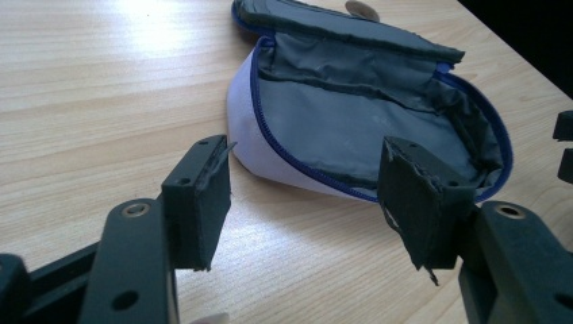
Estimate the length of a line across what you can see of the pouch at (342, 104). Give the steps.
Real size: about 21.4 cm
Edge pixels: (233, 79), (510, 143)
Size in pixels = sqrt((510 - 233)^2 + (143 - 79)^2) = 284 px
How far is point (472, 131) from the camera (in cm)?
25.9
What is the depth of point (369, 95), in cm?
26.4
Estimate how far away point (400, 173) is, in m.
0.09
